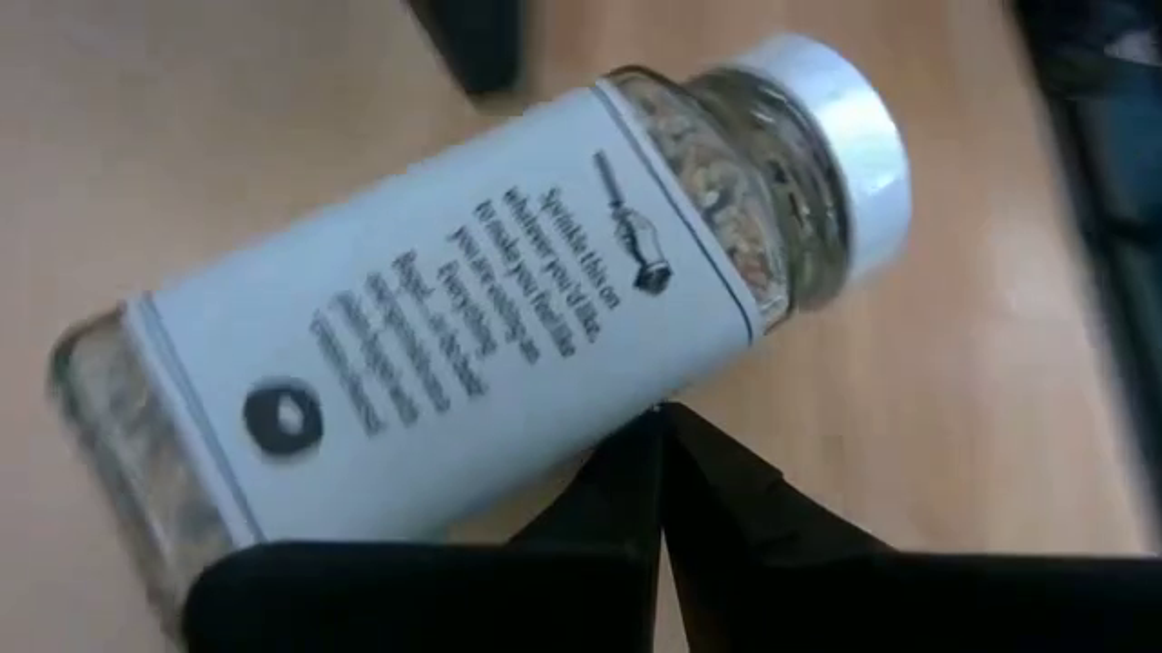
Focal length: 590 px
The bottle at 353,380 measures 44 millimeters across.
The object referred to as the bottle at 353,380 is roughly 114 millimeters long.
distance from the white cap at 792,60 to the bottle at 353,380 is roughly 78 millimeters
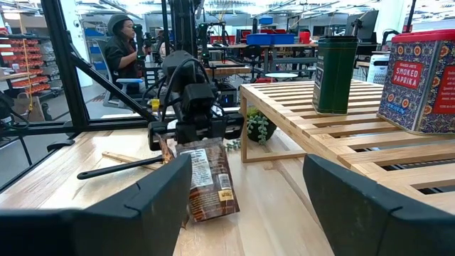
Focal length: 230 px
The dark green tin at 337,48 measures 35 millimeters across.
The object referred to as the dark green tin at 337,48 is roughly 80 millimeters long.
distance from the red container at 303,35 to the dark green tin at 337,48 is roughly 4031 millimeters
